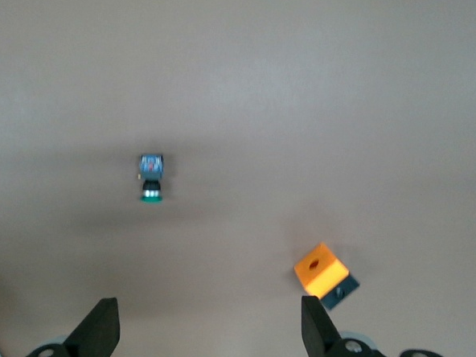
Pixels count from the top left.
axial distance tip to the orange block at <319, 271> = 34 cm
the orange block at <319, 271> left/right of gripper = right
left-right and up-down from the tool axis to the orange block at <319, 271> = right 16 cm / down 12 cm
